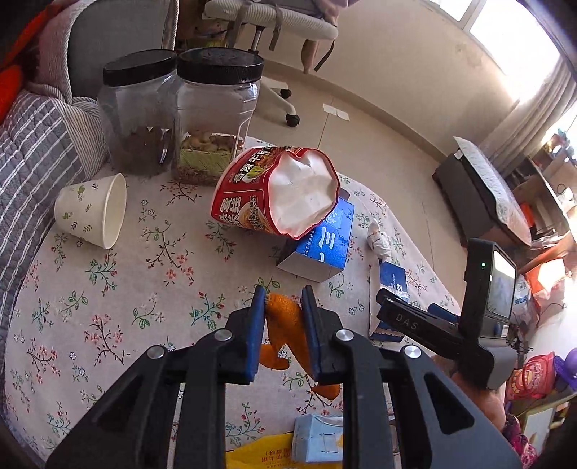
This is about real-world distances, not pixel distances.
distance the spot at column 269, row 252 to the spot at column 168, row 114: 19.7cm
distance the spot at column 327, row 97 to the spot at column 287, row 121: 63.9cm
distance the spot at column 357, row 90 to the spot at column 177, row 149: 152.5cm
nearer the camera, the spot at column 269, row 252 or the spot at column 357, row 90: The spot at column 269, row 252
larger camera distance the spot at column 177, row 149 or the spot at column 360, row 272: The spot at column 360, row 272
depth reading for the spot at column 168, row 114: 19.3cm
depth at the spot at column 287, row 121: 88.1cm
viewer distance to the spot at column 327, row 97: 125.8cm
